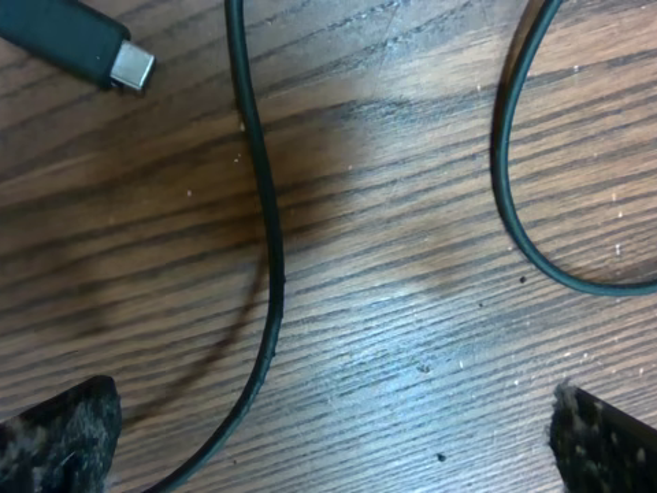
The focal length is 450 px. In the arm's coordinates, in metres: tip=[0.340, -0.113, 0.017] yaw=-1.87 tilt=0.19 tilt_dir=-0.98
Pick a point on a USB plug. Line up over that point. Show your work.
USB plug: pixel (56, 28)
Going straight down, the gripper lands at: (327, 343)
Offset right in the picture: about -0.052 m
Offset up in the picture: about 0.075 m
Picture right, in the arm's axes = (cos(yaw), sin(yaw)) = (cos(-1.87), sin(-1.87)) = (-0.295, -0.956)
Picture up, in the arm's axes = (-sin(yaw), cos(yaw)) = (0.956, -0.295)
Move = offset right * picture right + offset up * picture up = -0.052 * (-0.295, -0.956) + 0.075 * (0.956, -0.295) = (0.087, 0.028) m
New position = tip + move = (0.340, -0.113) + (0.087, 0.028) = (0.427, -0.085) m
Length of the move = sqrt(0.087^2 + 0.028^2) = 0.091 m
Lined up already (within 0.02 m)? 0.091 >= 0.02, so no
